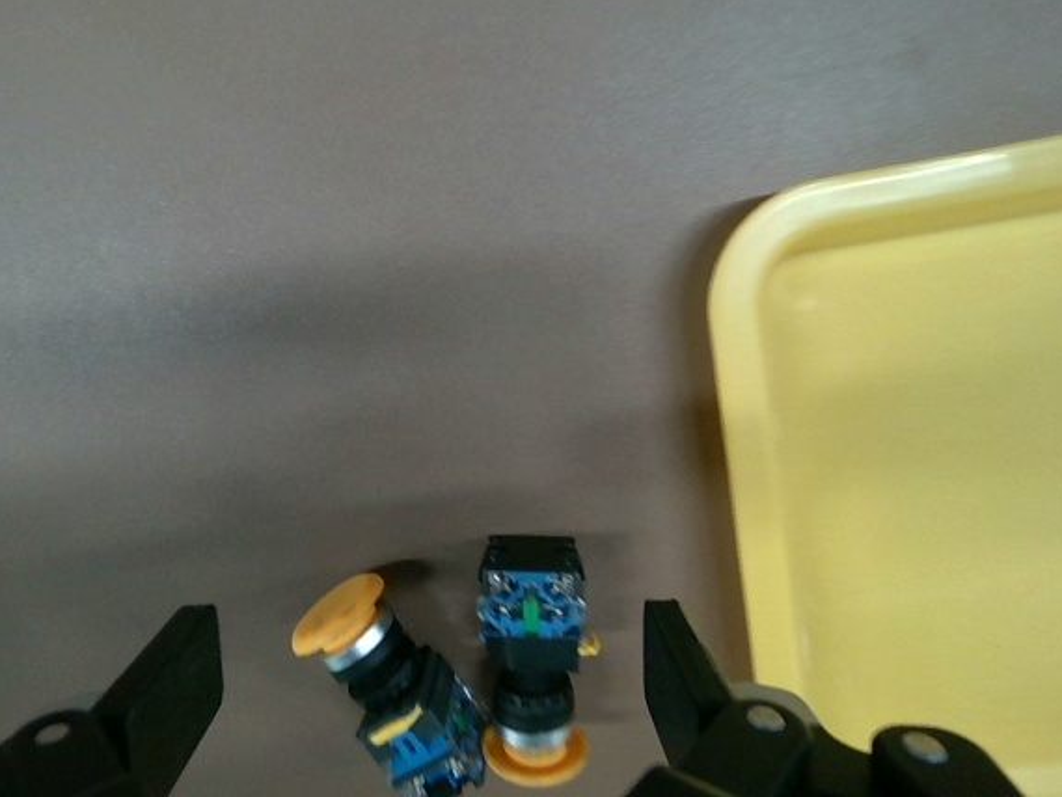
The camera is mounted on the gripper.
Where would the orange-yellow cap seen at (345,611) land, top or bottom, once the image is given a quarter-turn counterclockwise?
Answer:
bottom
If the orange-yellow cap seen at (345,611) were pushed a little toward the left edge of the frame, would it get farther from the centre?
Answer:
yes
